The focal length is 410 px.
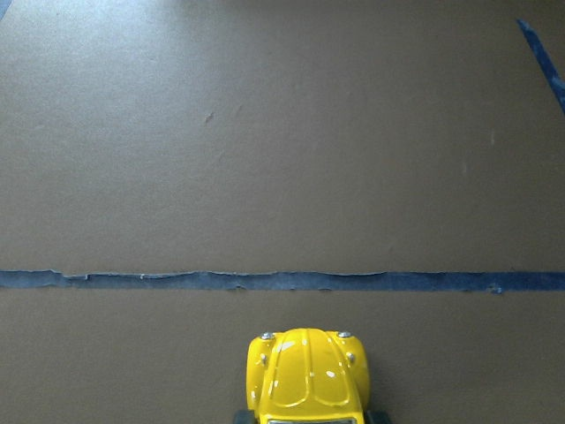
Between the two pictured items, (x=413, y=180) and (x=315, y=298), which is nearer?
(x=315, y=298)

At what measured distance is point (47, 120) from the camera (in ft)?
0.816

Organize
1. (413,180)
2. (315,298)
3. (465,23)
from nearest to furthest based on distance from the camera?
(315,298)
(413,180)
(465,23)

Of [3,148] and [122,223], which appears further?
[3,148]

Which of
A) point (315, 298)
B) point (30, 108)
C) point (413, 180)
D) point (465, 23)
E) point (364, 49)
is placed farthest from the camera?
point (465, 23)

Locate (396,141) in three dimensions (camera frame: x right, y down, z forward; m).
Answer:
(0.069, -0.044, 0.248)

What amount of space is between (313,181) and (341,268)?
0.054 metres

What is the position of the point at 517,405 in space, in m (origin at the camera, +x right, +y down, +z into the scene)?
(0.100, 0.081, 0.173)

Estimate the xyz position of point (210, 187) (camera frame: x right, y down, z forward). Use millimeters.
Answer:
(-40, -15, 227)

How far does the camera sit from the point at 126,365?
17.7cm

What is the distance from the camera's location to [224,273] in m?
0.200

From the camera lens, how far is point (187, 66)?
27.7 centimetres

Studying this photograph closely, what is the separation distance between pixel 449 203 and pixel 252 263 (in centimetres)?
11.3

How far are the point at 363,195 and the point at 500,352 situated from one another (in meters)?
0.100

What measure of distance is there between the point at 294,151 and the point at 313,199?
3.5cm

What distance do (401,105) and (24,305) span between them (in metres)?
0.238

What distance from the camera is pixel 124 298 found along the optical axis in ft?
0.633

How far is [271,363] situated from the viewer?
14.4 centimetres

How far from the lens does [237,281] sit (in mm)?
199

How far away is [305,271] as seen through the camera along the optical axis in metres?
0.202

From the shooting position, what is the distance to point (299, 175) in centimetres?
23.3

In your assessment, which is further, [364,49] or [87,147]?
[364,49]

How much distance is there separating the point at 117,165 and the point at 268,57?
12.8cm
